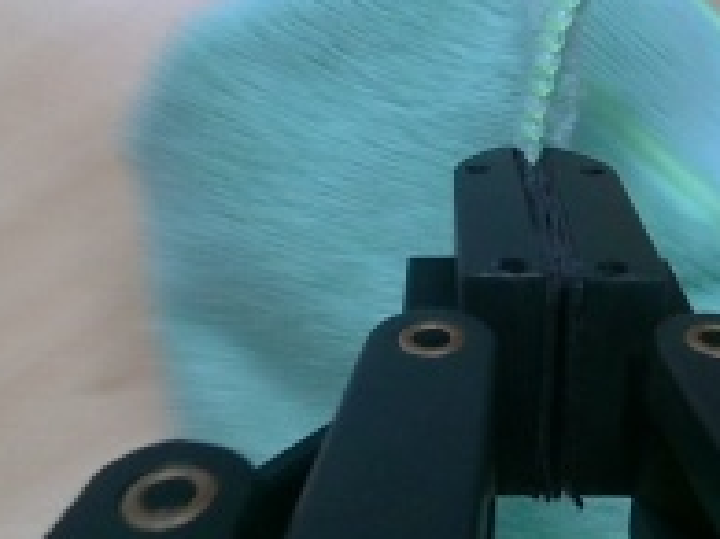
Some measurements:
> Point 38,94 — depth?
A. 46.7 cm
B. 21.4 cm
B.
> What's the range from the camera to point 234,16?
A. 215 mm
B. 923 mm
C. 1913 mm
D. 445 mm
A.
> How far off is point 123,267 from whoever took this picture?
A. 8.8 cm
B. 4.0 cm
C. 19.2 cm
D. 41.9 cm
C.
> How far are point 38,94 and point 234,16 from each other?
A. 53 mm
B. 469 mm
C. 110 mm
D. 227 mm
A.
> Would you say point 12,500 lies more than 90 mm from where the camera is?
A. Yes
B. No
A.
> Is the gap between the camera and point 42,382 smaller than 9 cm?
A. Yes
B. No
B.
